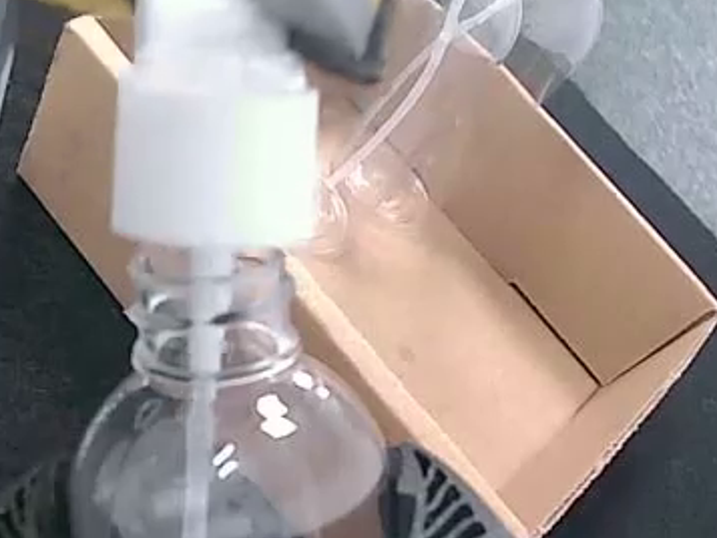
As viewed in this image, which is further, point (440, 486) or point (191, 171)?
point (440, 486)

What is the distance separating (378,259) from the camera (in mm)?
294

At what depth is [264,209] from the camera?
0.10m

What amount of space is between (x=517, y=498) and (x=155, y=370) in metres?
0.15

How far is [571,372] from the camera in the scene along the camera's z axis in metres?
0.31

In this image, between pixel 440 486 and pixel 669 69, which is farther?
pixel 669 69

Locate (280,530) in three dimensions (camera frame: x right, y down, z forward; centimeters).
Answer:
(-0.9, 3.2, 10.8)

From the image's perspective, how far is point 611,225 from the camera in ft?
0.96

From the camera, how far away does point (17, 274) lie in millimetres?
223

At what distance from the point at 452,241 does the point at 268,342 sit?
218mm

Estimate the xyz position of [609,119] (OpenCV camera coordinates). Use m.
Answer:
(0.127, -0.076, 0.486)

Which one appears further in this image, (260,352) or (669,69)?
(669,69)

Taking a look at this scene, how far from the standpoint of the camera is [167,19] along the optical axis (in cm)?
9.3

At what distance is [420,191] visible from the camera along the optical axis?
313mm

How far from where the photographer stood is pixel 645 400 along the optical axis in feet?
0.80

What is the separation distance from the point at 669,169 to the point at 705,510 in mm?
216

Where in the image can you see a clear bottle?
(223, 454)

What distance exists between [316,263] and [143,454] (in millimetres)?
173
